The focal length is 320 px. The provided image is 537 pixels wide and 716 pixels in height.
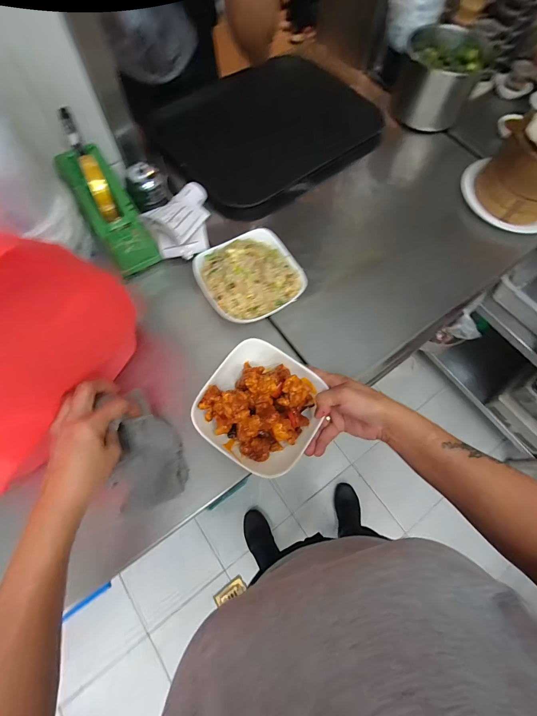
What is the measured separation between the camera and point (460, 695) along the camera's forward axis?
15.7 cm

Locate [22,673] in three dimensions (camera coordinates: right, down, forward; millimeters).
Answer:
(-196, 251, 254)

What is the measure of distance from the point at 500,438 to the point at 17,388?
5.298 ft

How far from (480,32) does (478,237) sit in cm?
42.4

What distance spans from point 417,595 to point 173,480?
0.302 meters

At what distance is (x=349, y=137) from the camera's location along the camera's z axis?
0.733 m

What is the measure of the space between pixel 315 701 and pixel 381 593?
0.235ft

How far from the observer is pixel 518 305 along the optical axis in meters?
0.900

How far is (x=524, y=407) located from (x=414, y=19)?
43.70 inches

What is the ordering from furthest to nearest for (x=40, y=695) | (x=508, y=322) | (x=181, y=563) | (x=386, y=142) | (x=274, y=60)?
(x=181, y=563) > (x=508, y=322) > (x=386, y=142) > (x=274, y=60) > (x=40, y=695)

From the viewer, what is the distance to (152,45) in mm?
607

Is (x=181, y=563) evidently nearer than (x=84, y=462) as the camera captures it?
No

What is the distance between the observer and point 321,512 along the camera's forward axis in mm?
1223

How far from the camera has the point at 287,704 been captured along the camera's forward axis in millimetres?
171

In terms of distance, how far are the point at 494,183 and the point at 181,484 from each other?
0.741 meters

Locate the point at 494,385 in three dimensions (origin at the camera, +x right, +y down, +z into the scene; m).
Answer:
(0.800, 0.097, 1.130)

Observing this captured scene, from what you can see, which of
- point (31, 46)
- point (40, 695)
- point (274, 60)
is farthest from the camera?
point (274, 60)

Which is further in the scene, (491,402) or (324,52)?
(491,402)

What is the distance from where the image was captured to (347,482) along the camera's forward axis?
49.25 inches

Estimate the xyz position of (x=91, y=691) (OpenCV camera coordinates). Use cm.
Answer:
(-56.5, 106.4, 101.5)

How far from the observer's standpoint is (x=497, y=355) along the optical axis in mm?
1047

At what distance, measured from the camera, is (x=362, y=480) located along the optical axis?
126.1 cm

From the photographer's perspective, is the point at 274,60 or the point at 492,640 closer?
the point at 492,640
